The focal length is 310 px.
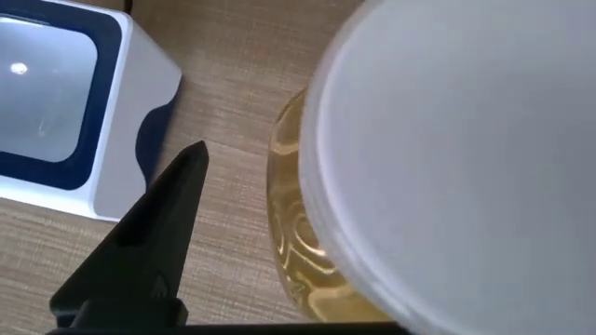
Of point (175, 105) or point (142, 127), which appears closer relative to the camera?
point (142, 127)

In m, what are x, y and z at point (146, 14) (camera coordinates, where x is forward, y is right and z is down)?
(0.257, -0.127, -0.128)

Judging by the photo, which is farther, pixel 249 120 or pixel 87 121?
pixel 249 120

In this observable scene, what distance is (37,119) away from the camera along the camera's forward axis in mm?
169

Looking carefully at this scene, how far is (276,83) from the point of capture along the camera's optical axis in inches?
9.71

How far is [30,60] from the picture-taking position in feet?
0.574

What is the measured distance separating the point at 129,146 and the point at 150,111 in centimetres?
2.7

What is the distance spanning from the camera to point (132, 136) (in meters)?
0.180

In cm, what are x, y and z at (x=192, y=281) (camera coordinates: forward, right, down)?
(21.0, -7.2, 8.1)

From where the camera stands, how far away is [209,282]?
0.210 meters

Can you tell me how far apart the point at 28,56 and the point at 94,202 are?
96 millimetres

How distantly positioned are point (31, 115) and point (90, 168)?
0.050 metres

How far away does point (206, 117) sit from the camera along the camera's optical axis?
0.238 metres

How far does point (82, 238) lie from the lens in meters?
0.215

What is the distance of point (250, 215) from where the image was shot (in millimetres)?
222

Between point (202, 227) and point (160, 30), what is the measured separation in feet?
0.551

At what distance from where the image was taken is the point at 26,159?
0.518 feet

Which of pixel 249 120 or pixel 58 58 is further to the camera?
pixel 249 120

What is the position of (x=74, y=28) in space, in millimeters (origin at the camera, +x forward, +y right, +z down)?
(168, -124, -76)

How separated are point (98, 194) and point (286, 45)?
0.179 meters

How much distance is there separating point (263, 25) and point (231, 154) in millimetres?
117
